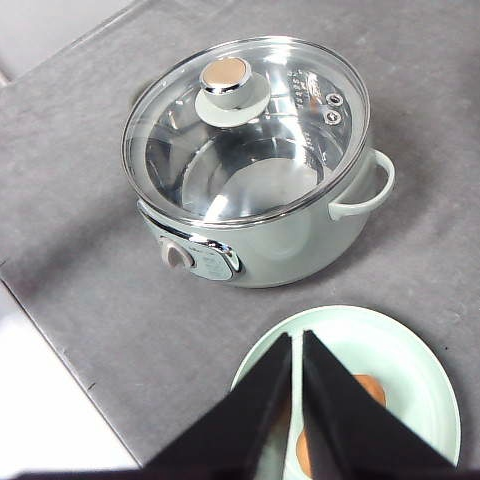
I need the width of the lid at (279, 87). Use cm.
23.8cm
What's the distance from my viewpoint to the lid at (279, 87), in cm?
49.9cm
